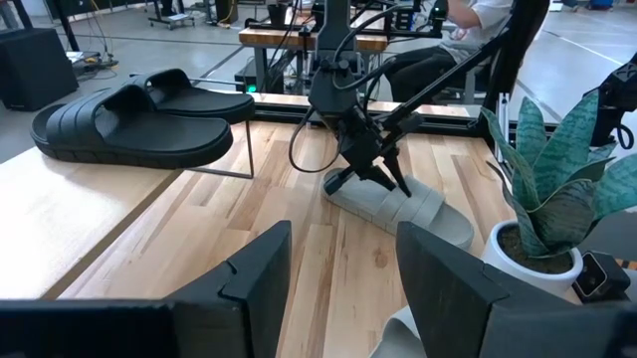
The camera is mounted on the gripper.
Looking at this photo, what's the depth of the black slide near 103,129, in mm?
370 mm, roughly.
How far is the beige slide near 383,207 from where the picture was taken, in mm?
Approximately 483 mm.
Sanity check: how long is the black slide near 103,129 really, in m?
Approximately 0.239 m.
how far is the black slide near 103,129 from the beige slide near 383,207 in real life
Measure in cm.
37.7 cm or so.
